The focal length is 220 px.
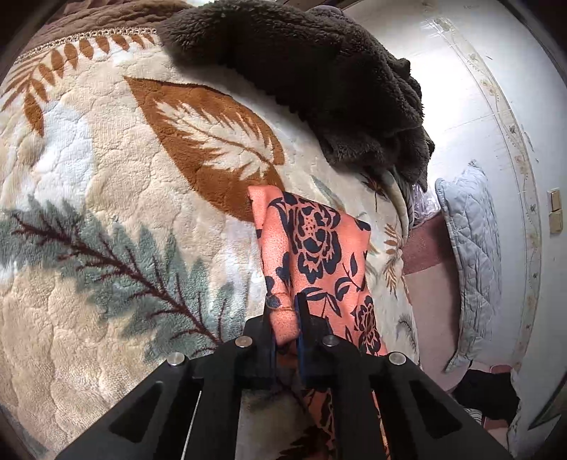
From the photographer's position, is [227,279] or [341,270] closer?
[227,279]

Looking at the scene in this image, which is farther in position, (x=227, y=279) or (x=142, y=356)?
(x=227, y=279)

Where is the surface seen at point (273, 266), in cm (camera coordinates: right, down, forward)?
(-0.5, 1.2, 11.7)

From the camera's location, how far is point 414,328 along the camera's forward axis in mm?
481

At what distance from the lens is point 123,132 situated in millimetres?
91

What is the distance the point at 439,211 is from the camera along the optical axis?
492 millimetres

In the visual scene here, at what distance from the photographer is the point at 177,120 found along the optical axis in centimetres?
12.1

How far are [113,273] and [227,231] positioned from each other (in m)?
0.076

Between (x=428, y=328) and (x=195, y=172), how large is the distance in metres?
0.706

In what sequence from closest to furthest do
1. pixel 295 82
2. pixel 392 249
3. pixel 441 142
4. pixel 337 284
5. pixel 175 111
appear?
pixel 175 111 < pixel 337 284 < pixel 295 82 < pixel 392 249 < pixel 441 142

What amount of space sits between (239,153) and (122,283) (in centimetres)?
12.4

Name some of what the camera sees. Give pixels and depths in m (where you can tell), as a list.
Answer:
- blanket [106,170]: 0.083 m
- white wall [460,88]
- dark brown fleece garment [319,81]: 0.186 m

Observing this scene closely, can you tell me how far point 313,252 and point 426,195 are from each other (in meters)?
0.561

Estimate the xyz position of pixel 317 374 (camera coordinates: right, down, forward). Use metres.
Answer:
(0.013, 0.048, 0.068)

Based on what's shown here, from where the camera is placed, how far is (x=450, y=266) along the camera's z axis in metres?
0.447

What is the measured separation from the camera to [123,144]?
91mm

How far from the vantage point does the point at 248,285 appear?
5.52 inches

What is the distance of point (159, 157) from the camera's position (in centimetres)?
10.9
